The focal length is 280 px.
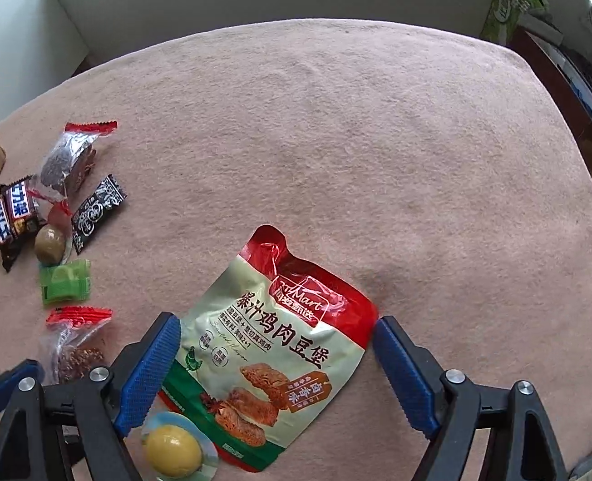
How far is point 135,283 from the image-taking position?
129 mm

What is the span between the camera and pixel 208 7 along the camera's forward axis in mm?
468

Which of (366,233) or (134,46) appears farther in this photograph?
(134,46)

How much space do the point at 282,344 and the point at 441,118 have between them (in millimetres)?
171

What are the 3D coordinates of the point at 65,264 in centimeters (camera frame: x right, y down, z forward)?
(-14.7, 1.5, 13.5)

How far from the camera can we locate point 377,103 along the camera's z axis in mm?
165

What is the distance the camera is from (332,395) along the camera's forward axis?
0.104 m

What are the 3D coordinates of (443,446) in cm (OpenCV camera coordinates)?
(3.6, 4.8, 4.5)

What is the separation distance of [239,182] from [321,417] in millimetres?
124

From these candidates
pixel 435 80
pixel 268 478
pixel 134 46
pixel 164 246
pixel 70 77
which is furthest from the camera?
pixel 134 46

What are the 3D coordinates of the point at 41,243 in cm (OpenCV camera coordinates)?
(-16.3, 0.2, 12.5)

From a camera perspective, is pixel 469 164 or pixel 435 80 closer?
pixel 469 164

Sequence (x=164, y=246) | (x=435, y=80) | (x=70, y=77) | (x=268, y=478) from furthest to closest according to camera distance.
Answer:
1. (x=70, y=77)
2. (x=435, y=80)
3. (x=164, y=246)
4. (x=268, y=478)

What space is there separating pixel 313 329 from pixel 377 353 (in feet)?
0.097

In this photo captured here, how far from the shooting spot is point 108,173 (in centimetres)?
15.8

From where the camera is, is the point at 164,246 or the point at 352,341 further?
the point at 164,246

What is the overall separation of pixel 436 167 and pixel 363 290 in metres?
0.087

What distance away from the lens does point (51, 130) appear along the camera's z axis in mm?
185

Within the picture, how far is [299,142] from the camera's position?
15.4 cm

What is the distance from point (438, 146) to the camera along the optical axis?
5.94 inches

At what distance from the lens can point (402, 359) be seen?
0.280 ft

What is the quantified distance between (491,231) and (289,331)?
123 millimetres

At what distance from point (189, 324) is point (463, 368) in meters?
0.132
